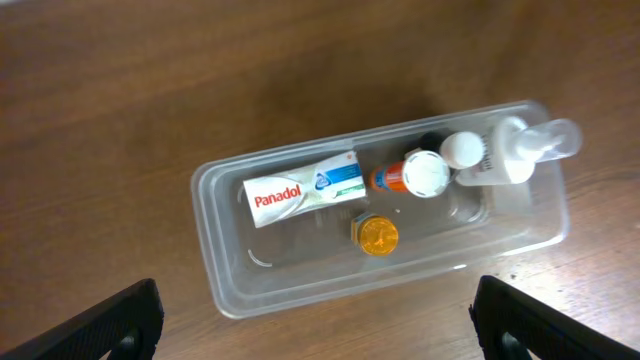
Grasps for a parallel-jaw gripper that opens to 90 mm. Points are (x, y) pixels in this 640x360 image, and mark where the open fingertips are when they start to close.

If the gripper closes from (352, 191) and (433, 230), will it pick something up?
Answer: No

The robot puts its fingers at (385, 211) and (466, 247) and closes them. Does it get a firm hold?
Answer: No

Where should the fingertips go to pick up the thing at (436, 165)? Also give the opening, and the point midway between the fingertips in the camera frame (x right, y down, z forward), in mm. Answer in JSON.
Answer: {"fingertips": [[408, 140], [417, 208]], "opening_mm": 61, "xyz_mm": [82, -6, 291]}

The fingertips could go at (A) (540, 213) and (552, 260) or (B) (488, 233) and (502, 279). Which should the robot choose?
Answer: A

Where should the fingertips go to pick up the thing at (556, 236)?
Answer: [[526, 230], [536, 255]]

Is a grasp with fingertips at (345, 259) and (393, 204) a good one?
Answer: No

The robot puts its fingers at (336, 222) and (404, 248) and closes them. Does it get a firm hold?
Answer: Yes

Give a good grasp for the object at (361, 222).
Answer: [[336, 237], [405, 227]]

